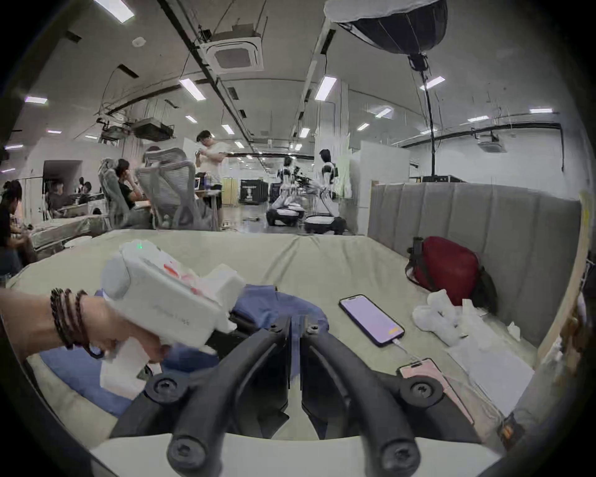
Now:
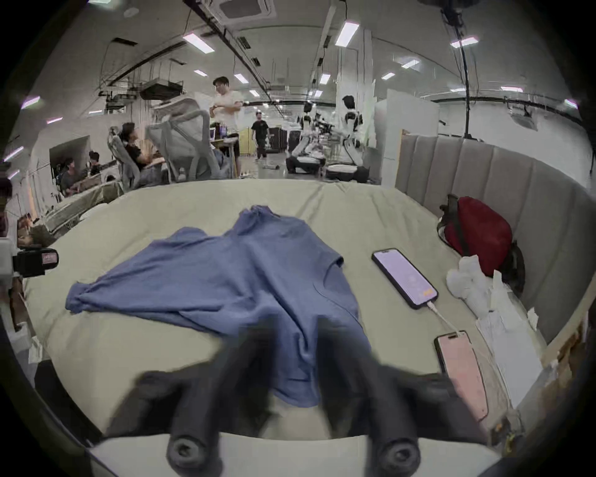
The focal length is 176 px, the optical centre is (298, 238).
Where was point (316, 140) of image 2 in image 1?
[295, 193]
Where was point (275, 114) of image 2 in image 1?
[257, 166]
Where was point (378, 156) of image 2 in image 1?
[354, 205]
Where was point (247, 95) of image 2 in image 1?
[232, 146]
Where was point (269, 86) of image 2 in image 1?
[253, 139]
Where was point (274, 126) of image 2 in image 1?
[256, 178]
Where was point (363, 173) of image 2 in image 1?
[339, 223]
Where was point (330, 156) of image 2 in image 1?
[308, 208]
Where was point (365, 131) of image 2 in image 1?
[341, 183]
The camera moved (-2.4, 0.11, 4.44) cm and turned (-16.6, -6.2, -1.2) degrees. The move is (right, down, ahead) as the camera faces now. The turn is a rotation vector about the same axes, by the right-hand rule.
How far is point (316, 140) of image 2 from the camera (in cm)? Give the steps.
In image 1: (295, 193)
Lens distortion: too large to triangulate
Estimated depth: about 331.3 cm
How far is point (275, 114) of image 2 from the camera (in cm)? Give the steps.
In image 1: (257, 166)
Lens distortion: too large to triangulate
Estimated depth: about 633.5 cm
